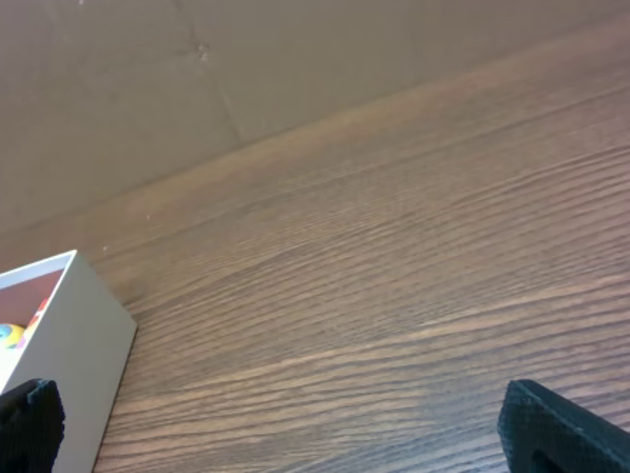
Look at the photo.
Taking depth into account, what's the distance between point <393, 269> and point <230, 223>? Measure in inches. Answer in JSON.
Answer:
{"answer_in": 7.7}
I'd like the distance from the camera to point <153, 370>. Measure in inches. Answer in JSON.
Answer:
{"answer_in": 13.7}
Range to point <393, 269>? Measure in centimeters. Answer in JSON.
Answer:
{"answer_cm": 35.3}
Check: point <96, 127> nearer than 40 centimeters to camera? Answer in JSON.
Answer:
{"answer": false}
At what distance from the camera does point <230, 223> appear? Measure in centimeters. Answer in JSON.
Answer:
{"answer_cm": 47.9}
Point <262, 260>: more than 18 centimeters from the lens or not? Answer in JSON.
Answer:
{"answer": true}
